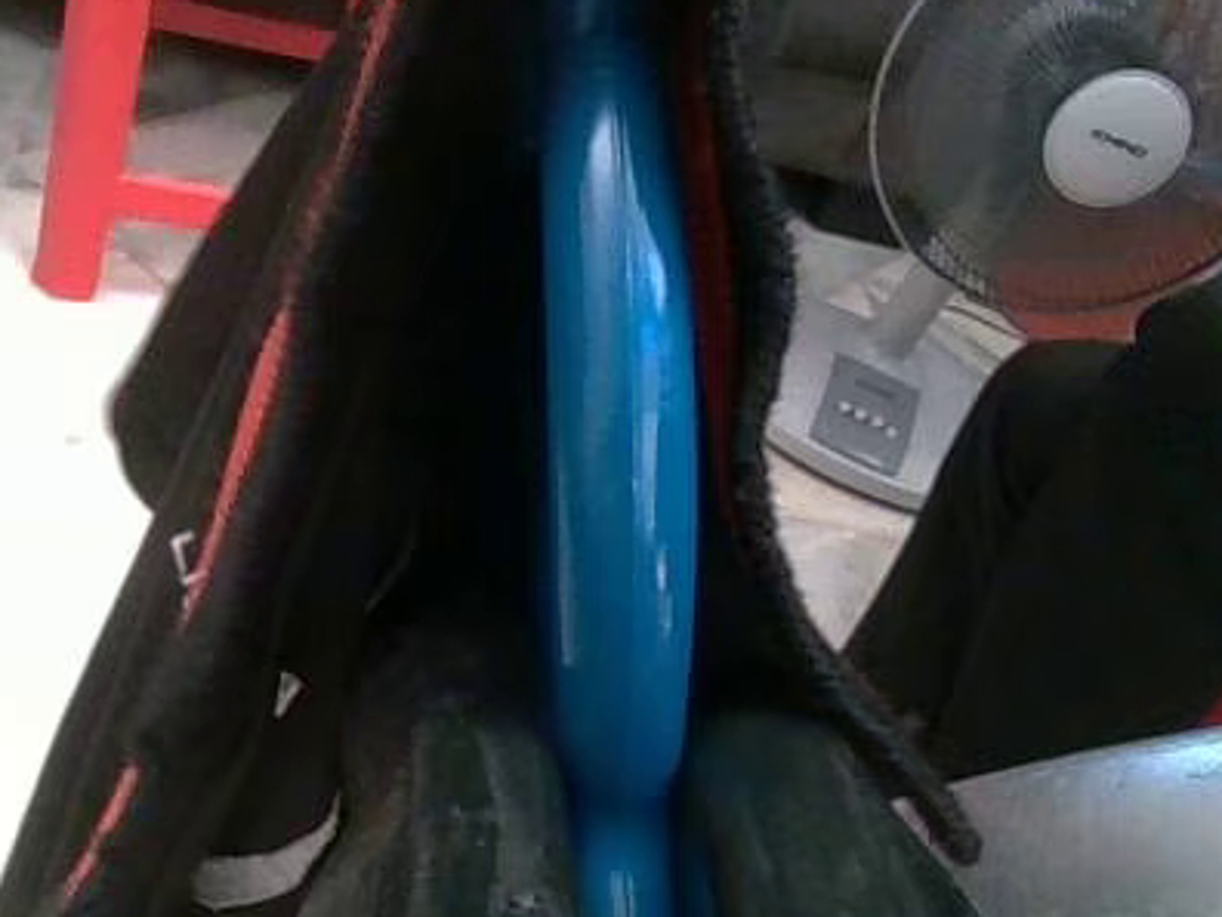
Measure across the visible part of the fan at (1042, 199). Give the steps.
True size ≈ 30.7 cm
Edges: (901, 22), (1124, 302)
Size in the image = √((1124 − 901)² + (302 − 22)²) = 358 px
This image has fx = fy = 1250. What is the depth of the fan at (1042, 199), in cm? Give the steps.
Depth = focal length × true size ÷ size in the image = 1250 × 30.7 ÷ 358 = 107.2 cm
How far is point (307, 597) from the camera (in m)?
0.088
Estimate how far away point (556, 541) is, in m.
0.071
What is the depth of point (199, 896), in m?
0.096
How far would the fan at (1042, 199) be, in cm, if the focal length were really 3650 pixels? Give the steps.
Depth = focal length × true size ÷ size in the image = 3650 × 30.7 ÷ 358 = 313.0 cm
